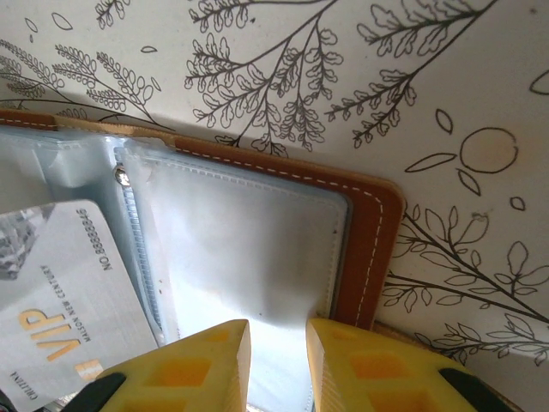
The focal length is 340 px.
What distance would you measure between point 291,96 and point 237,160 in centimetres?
2.1

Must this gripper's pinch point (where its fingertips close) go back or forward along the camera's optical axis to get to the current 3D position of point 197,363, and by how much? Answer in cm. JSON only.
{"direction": "back", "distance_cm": 2.3}

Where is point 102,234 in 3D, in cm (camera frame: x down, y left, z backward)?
(0.9, 5.5, -10.4)

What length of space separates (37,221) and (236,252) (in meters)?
0.059

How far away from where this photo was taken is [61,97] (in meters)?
0.103

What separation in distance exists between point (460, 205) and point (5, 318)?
0.442ft

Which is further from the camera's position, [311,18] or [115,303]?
[115,303]

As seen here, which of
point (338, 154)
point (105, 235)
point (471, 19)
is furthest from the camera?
point (105, 235)

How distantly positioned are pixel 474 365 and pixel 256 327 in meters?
0.059

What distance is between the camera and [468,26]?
0.175 feet

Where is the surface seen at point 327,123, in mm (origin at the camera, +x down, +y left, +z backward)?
(-17, -11, -71)

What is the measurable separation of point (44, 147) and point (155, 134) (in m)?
0.038

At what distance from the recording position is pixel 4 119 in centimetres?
10.9

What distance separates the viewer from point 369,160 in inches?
2.77

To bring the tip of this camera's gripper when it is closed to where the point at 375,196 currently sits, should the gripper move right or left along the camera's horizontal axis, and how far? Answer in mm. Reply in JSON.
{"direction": "right", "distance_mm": 20}

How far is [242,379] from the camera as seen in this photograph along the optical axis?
0.258ft

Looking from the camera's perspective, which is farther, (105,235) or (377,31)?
(105,235)

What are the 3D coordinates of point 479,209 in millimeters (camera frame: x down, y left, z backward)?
(1, -40, -65)

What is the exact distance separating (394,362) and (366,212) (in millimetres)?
32

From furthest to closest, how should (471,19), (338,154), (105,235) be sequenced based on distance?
(105,235) > (338,154) > (471,19)

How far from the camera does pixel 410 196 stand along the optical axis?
0.070 meters

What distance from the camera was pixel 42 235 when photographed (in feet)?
0.321

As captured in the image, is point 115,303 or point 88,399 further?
point 115,303

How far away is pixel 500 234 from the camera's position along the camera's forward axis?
6.6 cm

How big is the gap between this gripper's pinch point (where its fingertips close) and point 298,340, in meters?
0.008

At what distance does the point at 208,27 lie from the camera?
0.236 ft

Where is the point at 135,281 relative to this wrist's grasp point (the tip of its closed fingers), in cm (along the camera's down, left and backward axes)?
(-0.8, 5.2, -2.6)
